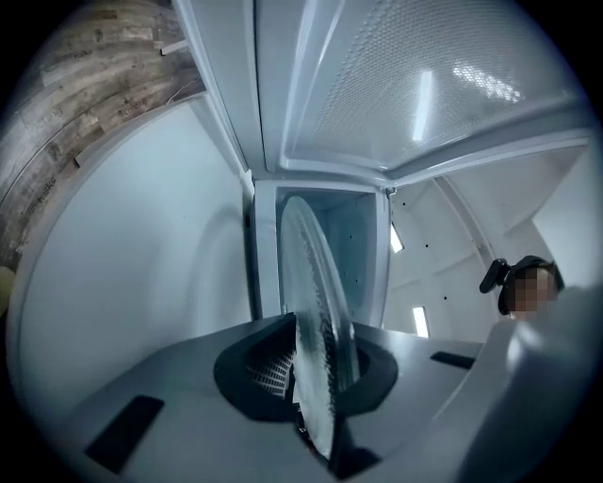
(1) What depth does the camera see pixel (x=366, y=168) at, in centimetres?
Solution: 16.8 cm
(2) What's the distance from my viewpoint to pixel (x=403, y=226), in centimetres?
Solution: 263.7 cm
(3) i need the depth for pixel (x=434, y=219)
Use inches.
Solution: 77.4 in
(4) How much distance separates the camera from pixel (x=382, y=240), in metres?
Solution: 0.236 m
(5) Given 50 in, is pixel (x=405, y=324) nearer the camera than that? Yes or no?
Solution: no
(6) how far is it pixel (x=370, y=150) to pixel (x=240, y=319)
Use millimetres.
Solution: 240 mm
